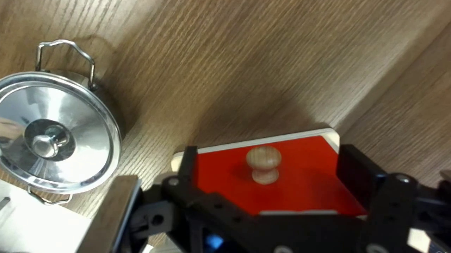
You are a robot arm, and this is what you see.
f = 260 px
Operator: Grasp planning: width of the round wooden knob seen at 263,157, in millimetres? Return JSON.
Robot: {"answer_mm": 21}
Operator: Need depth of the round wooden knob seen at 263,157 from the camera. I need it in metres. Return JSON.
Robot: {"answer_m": 0.179}
